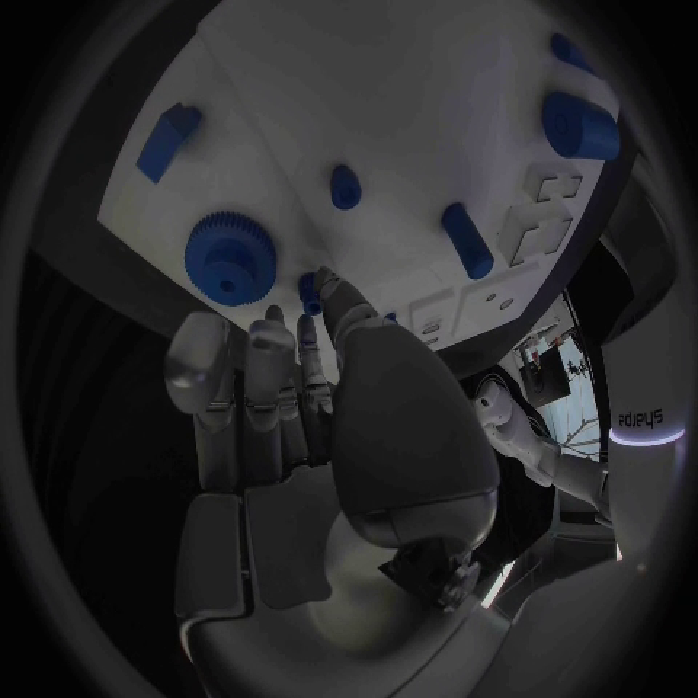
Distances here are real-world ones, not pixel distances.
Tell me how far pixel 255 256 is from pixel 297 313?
7.7 cm

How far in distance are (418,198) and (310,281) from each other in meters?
0.087

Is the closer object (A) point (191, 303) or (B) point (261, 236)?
(B) point (261, 236)

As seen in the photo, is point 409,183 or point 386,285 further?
point 386,285

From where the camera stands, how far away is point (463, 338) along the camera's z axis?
31.0cm

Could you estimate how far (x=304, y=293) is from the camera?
141mm

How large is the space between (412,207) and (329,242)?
5.1cm

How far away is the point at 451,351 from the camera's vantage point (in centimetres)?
36.5

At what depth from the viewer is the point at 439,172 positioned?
0.260ft

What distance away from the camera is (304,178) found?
76mm

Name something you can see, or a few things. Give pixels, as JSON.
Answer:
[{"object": "board", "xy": [423, 103]}]

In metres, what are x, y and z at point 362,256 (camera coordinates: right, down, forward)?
(0.012, -0.048, 0.122)

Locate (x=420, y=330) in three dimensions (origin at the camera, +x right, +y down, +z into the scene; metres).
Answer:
(0.099, -0.018, 0.242)

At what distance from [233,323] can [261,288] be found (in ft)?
0.230

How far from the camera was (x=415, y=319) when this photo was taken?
0.215m

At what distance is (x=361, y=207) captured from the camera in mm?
93

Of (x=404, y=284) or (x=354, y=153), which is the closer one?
(x=354, y=153)

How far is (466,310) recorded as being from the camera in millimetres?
219
